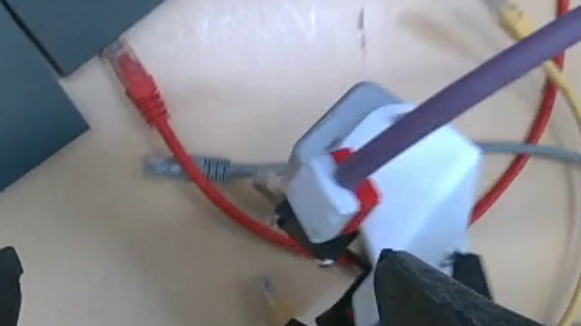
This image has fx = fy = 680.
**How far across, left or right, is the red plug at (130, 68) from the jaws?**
Left 3.7 cm

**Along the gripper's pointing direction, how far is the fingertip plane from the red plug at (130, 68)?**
16.0 cm

